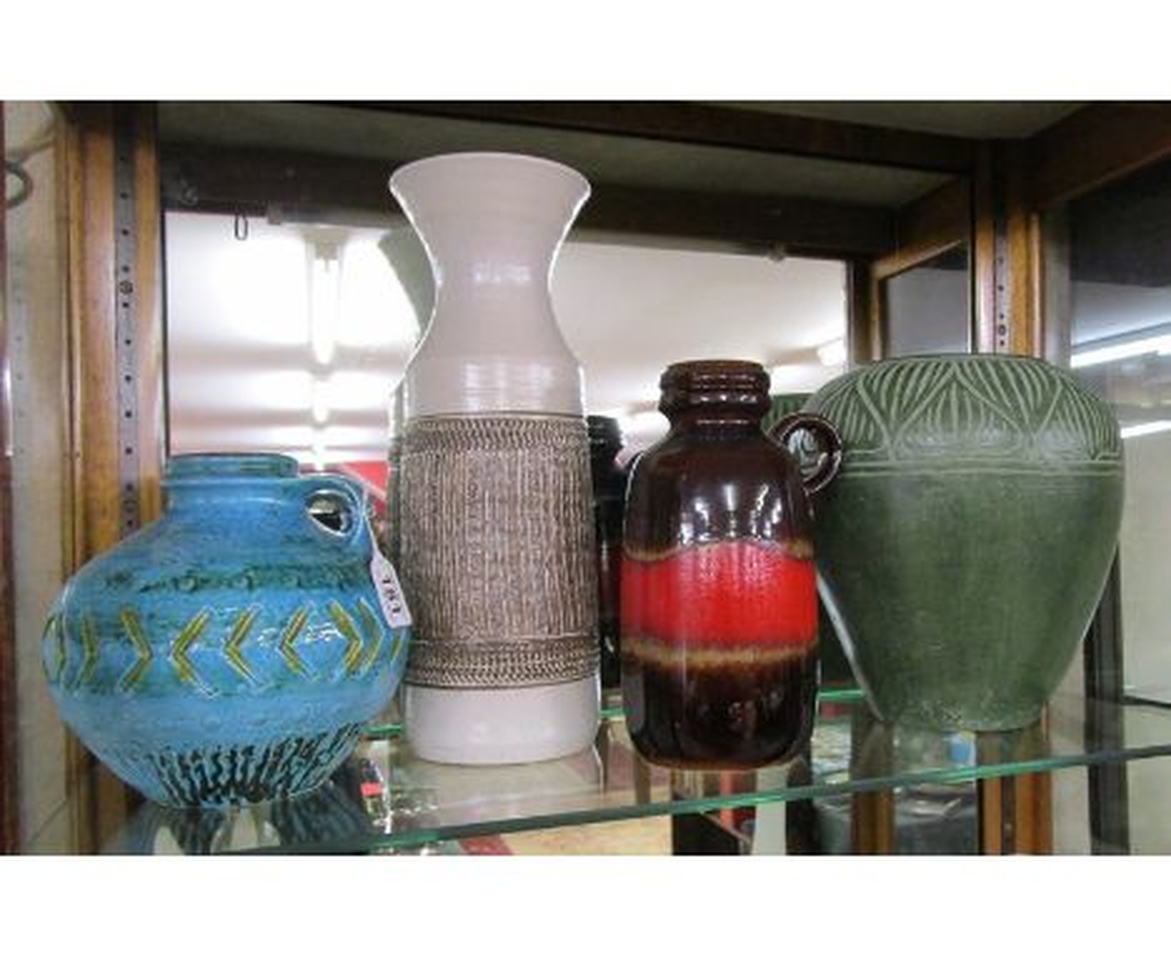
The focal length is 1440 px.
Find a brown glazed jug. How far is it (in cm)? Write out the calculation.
Pixel: (721, 576)
Edges: (716, 767), (726, 361)
Span in the image = √((726 - 716)² + (767 - 361)²) = 406 px
Actual span ≈ 26.5 cm
Distance = focal length · actual span / span in the image = 1440 · 26.5 / 406 = 94.0 cm
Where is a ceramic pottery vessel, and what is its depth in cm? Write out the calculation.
Pixel: (496, 474)
Edges: (486, 153), (506, 759)
Span in the image = √((506 - 486)² + (759 - 153)²) = 606 px
Actual span ≈ 41.6 cm
Distance = focal length · actual span / span in the image = 1440 · 41.6 / 606 = 98.9 cm
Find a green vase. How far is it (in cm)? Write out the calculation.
Pixel: (967, 531)
Edges: (952, 727), (977, 356)
Span in the image = √((977 - 952)² + (727 - 356)²) = 372 px
Actual span ≈ 25.7 cm
Distance = focal length · actual span / span in the image = 1440 · 25.7 / 372 = 99.5 cm
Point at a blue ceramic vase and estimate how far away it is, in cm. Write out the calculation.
Pixel: (228, 636)
Edges: (106, 764), (364, 494)
Span in the image = √((364 - 106)² + (764 - 494)²) = 373 px
Actual span ≈ 22.5 cm
Distance = focal length · actual span / span in the image = 1440 · 22.5 / 373 = 86.9 cm
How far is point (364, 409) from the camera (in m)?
1.305
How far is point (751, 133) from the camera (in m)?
1.277
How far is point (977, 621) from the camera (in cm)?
99.8
